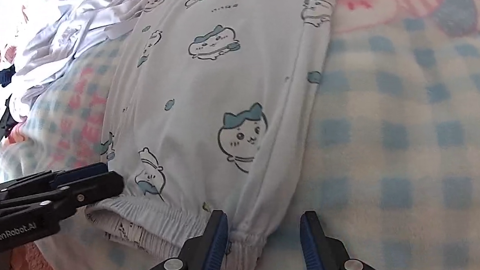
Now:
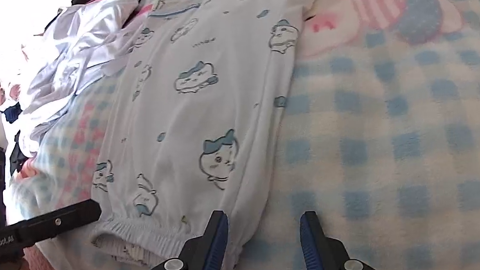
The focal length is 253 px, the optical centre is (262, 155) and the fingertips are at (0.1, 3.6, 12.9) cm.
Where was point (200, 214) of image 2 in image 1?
[217, 198]
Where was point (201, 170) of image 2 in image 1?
[219, 148]
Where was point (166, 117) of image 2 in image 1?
[178, 85]
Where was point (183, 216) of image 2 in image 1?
[200, 199]
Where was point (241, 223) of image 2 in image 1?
[265, 212]
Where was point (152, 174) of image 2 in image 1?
[158, 148]
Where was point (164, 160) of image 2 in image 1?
[173, 133]
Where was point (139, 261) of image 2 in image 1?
[135, 243]
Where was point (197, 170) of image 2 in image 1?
[214, 147]
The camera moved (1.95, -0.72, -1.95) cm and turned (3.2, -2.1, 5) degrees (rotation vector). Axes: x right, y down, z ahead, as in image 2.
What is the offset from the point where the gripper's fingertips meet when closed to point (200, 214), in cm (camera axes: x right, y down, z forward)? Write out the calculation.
Same point in image 1: (217, 198)
Lens distortion: too large to triangulate
Depth by eye ≈ 14.4 cm
Right of the camera ≈ -3.7 cm
Down from the camera ≈ 3.5 cm
Offset = (right, down, depth) - fingertips = (-3.7, 3.5, 14.4) - (0.1, 3.6, 12.9) = (-3.8, -0.1, 1.5) cm
Between the fingers? maybe
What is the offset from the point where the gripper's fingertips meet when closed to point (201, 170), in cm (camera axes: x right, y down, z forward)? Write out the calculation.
Same point in image 1: (219, 148)
Lens distortion: small
With the camera's turn undone = (219, 148) rotated by (-3.2, 2.1, -5) degrees = (229, 165)
Parallax in x = 229 - 201 = 28 px
Pixels from centre = 229 - 262 = -33 px
Depth = (focal length * move right - pixels from centre * move ahead) / parallax = (253 * 1.95 - (-33) * (-1.95)) / 28 = (493.35 - 64.35) / 28 = 429 / 28 = 15.3 cm
Right of the camera = (x - centre x) * depth / focal length = (201 - 262) * 15.3 / 253 = -3.7 cm
Down from the camera = (y - centre y) * depth / focal length = (170 - 155) * 15.3 / 253 = 0.9 cm
Offset = (right, down, depth) - fingertips = (-3.7, 0.9, 15.3) - (0.1, 3.6, 12.9) = (-3.8, -2.7, 2.4) cm
Between the fingers? no
